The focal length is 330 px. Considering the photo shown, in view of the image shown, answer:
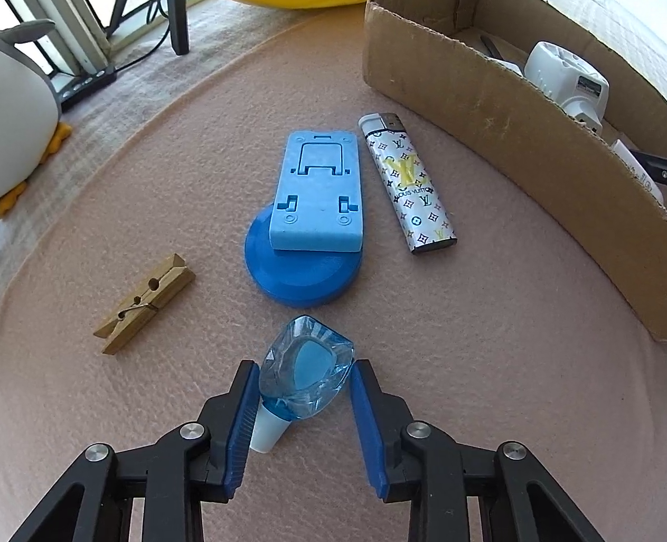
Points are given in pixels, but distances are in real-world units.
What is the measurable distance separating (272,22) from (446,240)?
250mm

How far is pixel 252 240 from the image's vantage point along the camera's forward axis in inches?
5.22

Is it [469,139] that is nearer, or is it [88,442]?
[88,442]

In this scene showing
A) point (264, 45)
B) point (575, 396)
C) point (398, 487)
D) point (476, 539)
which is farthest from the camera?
point (264, 45)

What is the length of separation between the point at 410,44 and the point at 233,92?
0.394ft

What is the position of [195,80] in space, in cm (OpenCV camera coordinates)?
(-10.0, -14.5, 19.8)

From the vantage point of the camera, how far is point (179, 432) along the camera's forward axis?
0.227ft

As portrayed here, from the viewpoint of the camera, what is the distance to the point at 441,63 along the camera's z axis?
123mm

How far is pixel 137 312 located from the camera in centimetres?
12.4

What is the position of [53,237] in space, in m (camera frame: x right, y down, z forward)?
(-0.181, -0.024, 0.153)

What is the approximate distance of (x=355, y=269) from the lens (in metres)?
0.129

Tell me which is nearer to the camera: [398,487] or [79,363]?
[398,487]

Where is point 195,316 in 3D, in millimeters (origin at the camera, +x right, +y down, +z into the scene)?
(-61, 20, 134)

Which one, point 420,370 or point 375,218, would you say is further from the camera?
point 375,218

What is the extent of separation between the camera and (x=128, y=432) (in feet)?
0.377

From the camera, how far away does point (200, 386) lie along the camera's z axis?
0.405 feet

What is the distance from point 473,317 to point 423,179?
0.217ft

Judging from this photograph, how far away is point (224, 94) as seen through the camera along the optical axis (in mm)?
186

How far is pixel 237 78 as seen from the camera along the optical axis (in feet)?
0.630

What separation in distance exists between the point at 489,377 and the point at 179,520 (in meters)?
0.125

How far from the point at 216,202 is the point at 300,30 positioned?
0.178m

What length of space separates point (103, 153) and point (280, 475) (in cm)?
22.9

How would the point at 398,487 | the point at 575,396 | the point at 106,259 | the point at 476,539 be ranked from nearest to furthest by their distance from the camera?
the point at 398,487 → the point at 476,539 → the point at 575,396 → the point at 106,259
